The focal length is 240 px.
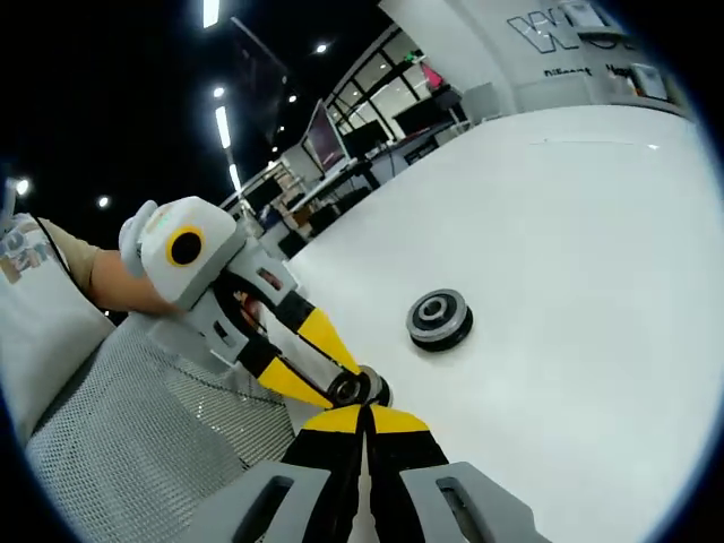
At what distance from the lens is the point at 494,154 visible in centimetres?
37.9

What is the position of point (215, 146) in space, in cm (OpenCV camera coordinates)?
(-209.4, -195.2, 245.4)

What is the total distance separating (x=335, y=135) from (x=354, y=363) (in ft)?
2.320

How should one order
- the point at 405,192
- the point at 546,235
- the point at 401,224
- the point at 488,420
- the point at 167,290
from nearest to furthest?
1. the point at 488,420
2. the point at 167,290
3. the point at 546,235
4. the point at 401,224
5. the point at 405,192

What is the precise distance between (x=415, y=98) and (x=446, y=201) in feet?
10.570

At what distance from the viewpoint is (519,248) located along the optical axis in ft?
0.548

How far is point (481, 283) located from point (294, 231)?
327.1 cm

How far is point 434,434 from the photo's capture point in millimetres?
104

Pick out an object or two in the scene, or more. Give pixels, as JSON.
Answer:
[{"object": "dark rubber ring", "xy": [442, 344]}]

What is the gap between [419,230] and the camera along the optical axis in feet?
0.978

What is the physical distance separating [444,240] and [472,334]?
0.132m

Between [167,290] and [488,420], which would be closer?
[488,420]

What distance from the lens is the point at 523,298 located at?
133mm

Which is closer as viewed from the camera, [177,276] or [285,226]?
[177,276]

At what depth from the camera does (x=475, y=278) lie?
0.573 ft

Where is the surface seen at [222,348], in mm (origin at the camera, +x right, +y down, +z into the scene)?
(-96, 43, 137)

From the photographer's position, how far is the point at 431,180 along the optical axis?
0.451 meters

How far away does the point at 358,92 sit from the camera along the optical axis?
2884 mm
